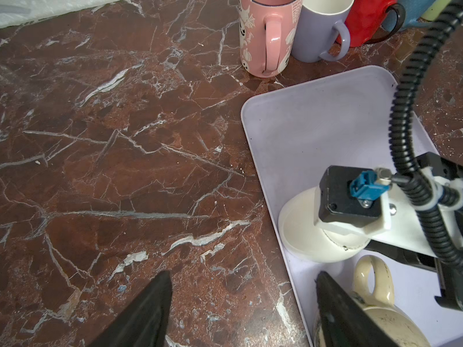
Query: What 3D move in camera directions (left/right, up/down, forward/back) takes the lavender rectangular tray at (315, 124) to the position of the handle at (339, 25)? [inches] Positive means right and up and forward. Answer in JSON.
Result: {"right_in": 1, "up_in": 5, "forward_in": -1}
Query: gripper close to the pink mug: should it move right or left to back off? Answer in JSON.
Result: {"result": "left"}
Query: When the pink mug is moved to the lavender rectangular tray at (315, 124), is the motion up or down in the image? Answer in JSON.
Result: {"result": "down"}
